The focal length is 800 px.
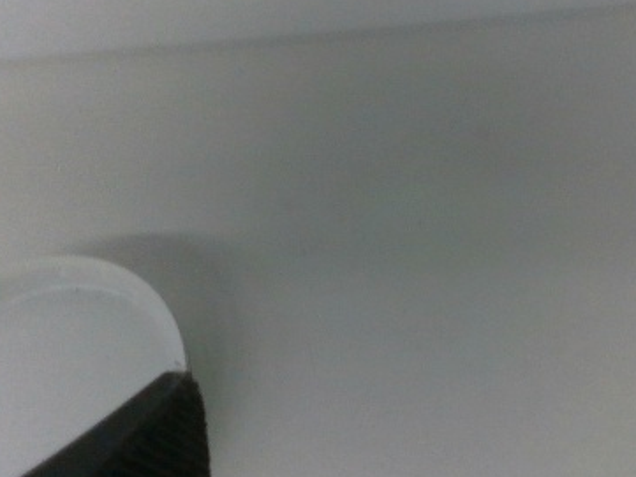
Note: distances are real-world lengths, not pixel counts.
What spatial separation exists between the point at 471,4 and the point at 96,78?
0.926 feet

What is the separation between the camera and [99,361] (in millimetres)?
484

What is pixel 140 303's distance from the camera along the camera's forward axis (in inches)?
19.53

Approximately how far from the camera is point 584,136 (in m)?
0.48

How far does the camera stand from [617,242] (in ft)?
1.43

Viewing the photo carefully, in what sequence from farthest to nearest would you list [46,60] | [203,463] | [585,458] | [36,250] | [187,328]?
1. [46,60]
2. [36,250]
3. [187,328]
4. [585,458]
5. [203,463]

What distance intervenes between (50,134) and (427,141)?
0.27 m

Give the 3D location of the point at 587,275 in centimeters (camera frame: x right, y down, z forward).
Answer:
(14.8, 2.1, 42.8)

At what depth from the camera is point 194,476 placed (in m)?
0.12

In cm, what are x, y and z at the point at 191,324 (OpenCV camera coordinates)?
(-7.4, 5.1, 48.3)

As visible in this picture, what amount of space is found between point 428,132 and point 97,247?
0.23 meters

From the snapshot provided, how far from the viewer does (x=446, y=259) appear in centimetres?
46.0

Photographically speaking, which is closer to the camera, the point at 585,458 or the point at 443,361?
the point at 585,458

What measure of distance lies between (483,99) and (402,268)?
5.37 inches

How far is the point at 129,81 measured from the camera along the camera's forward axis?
1.981 feet

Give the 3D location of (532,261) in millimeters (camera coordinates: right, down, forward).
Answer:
(122, 13, 443)

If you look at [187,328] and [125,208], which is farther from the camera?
[125,208]

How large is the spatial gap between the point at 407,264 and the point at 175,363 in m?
0.14

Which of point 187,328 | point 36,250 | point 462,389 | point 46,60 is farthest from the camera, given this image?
point 46,60

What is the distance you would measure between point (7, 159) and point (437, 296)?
12.98 inches

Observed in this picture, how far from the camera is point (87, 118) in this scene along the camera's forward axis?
0.59m

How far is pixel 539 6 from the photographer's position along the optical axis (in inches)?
20.53

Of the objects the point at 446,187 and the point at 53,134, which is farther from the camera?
the point at 53,134
